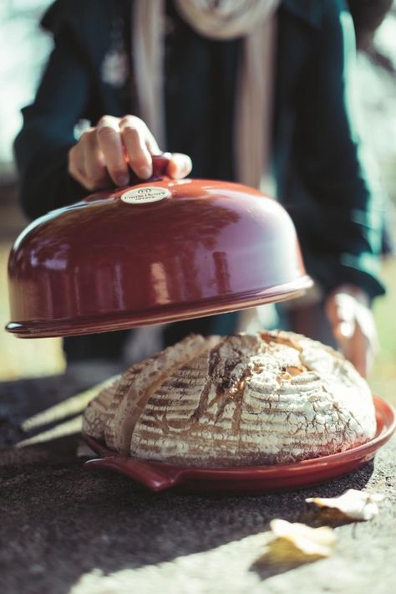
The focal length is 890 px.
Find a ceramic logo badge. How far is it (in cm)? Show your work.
Position in the image: (145, 195)
Edges: (121, 197), (170, 192)
Span in pixels = sqrt((170 - 121)**2 + (197 - 192)**2) = 49 px
Physical span ~ 4.4 cm
Depth = focal length * physical span / span in pixels = 890 * 4.4 / 49 = 79.9 cm
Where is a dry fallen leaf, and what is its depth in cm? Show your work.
Position in the image: (352, 504)
Edges: (306, 500), (377, 505)
Span in pixels = sqrt((377 - 306)**2 + (505 - 500)**2) = 71 px
Physical span ~ 6.0 cm
Depth = focal length * physical span / span in pixels = 890 * 6.0 / 71 = 75.2 cm
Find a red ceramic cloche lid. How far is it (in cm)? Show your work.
Position in the image: (152, 258)
Edges: (9, 281), (295, 233)
Span in pixels = sqrt((295 - 9)**2 + (281 - 233)**2) = 290 px
Physical span ~ 25.7 cm
Depth = focal length * physical span / span in pixels = 890 * 25.7 / 290 = 78.9 cm
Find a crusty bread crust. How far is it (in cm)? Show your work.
Position in the image: (242, 404)
Edges: (109, 412), (370, 396)
Span in pixels = sqrt((370 - 109)**2 + (412 - 396)**2) = 261 px
Physical span ~ 23.5 cm
Depth = focal length * physical span / span in pixels = 890 * 23.5 / 261 = 80.1 cm
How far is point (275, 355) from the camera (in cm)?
84.6
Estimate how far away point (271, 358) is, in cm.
83.7
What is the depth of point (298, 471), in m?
0.758
